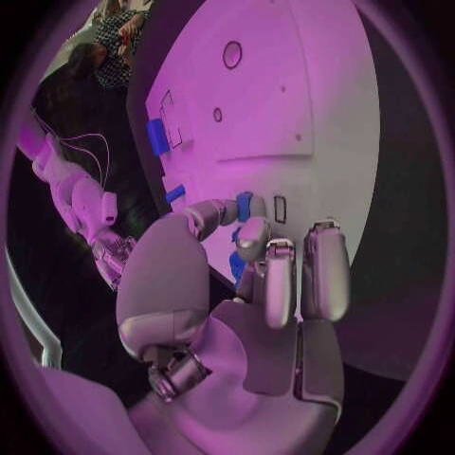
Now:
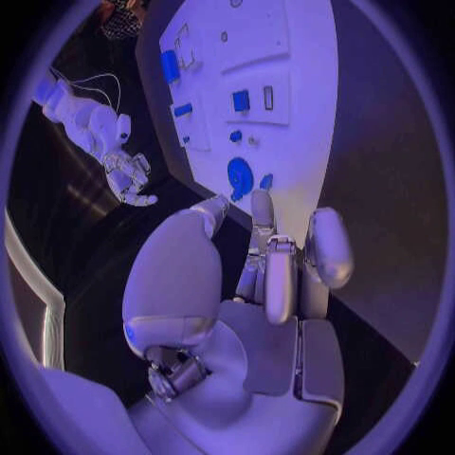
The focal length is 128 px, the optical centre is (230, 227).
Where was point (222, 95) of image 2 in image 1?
[219, 188]
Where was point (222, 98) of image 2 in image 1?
[219, 192]
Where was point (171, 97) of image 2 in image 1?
[162, 168]
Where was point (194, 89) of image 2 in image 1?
[186, 171]
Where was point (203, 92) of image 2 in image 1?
[196, 178]
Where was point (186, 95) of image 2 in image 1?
[177, 175]
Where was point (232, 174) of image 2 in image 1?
[236, 272]
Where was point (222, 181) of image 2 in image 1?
[223, 266]
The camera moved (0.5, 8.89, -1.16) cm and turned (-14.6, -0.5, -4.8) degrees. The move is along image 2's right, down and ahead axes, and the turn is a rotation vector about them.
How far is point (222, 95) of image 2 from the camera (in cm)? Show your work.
Same point in image 1: (219, 188)
Lens distortion: too large to triangulate
Depth by eye: about 16.9 cm
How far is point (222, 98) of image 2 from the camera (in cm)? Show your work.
Same point in image 1: (219, 192)
Lens distortion: too large to triangulate
Depth by eye: about 17.2 cm
